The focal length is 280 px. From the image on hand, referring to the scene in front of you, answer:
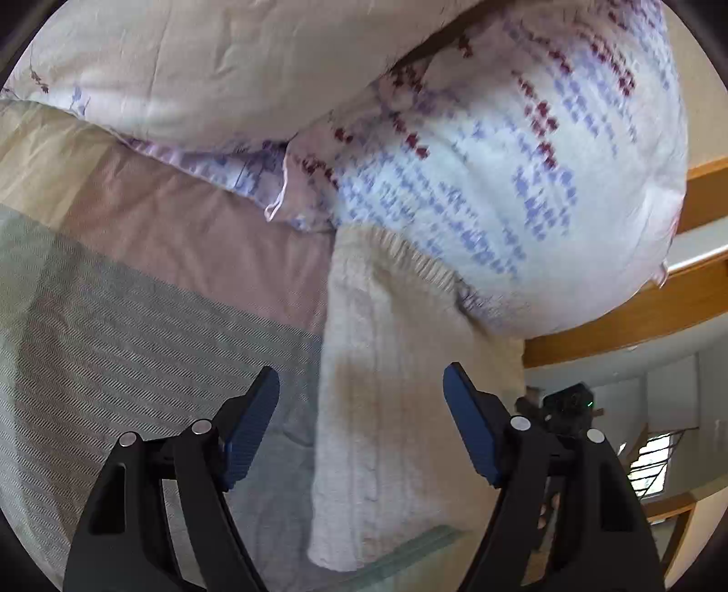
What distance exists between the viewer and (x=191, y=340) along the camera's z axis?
15.5 centimetres

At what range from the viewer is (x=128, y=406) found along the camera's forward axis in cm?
11.3

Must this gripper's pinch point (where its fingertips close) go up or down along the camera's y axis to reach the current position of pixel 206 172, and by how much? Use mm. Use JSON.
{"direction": "up", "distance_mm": 135}

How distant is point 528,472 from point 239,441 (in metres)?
0.083

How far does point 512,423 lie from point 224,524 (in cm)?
8.4

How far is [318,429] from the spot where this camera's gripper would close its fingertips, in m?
0.102

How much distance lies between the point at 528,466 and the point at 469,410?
1.35 inches

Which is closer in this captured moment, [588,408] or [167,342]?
[167,342]

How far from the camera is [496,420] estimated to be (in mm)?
77

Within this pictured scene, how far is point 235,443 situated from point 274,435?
121mm

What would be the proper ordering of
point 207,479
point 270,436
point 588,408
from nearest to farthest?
point 207,479, point 270,436, point 588,408

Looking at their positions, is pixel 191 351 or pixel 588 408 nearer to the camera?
pixel 191 351

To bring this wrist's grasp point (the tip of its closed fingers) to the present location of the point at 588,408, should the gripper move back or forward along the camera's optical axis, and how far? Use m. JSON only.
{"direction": "forward", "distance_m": 0.123}

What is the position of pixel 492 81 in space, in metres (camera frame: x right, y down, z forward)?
(0.086, -0.141, 0.125)

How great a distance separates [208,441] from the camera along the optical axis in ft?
0.217

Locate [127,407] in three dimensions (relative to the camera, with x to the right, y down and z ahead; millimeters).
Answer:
(-133, 61, 112)

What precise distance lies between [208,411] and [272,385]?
0.083 m

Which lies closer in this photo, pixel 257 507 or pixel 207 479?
pixel 207 479

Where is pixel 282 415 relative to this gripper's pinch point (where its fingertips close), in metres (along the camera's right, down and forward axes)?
(-0.055, 0.048, 0.055)

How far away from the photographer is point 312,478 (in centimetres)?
18.4

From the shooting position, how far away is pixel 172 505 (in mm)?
108

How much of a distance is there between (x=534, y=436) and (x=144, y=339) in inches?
7.67

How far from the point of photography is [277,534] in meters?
0.144

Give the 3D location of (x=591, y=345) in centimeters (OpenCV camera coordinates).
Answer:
(127.0, 24.2, 114.0)

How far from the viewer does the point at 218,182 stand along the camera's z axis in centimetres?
18.9

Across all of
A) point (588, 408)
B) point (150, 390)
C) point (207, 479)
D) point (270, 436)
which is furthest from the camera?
point (588, 408)

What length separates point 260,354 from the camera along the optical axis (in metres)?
0.187
